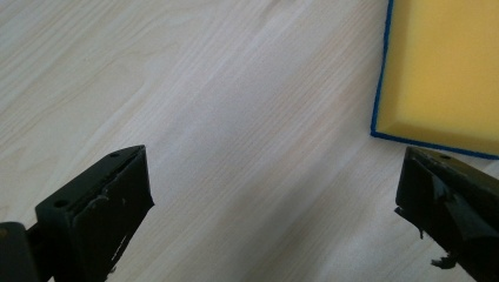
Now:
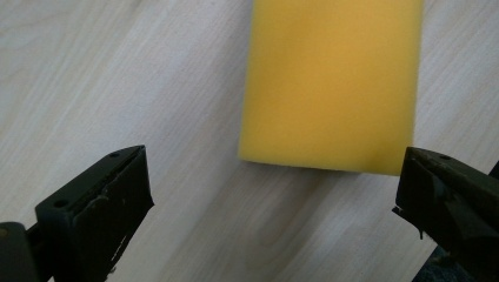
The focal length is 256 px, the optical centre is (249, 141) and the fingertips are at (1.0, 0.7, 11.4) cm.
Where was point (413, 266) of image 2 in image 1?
out of view
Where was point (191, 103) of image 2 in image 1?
[322, 84]
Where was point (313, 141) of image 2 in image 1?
[471, 111]
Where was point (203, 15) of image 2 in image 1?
[338, 11]
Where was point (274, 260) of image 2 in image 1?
[397, 239]
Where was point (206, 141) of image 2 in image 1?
[335, 118]
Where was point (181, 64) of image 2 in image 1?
[316, 50]
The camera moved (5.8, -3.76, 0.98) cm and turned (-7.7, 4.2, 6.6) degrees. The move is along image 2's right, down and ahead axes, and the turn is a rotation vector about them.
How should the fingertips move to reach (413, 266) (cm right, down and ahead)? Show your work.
Match in image 1: out of view, so can't triangulate
Depth: about 12.9 cm
Right of the camera: about 8.4 cm
Down from the camera: about 6.4 cm
From the fingertips = (right, down, depth) - fingertips = (8.4, 6.4, 12.9) - (1.0, 0.7, 11.4) = (7.4, 5.7, 1.5) cm
Between the fingers? no
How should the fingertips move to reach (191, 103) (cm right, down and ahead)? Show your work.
Match in image 1: (322, 84)
Lens distortion: small
Without the rotation = (322, 84) rotated by (7.7, -4.2, -6.6) degrees = (296, 41)
Disparity in x = 296 - 191 = 105 px
Pixels from centre = 296 - 249 = 47 px
Depth = (focal length * move right - pixels from centre * move ahead) / disparity = (256 * 5.8 - 47 * 0.98) / 105 = (1484.8 - 46.06) / 105 = 1438.74 / 105 = 13.7 cm
Right of the camera = (x - centre x) * depth / focal length = (191 - 249) * 13.7 / 256 = -3.1 cm
Down from the camera = (y - centre y) * depth / focal length = (103 - 141) * 13.7 / 256 = -2.0 cm
From the fingertips = (right, down, depth) - fingertips = (-3.1, -2.0, 13.7) - (1.0, 0.7, 11.4) = (-4.1, -2.7, 2.3) cm
Between the fingers? no
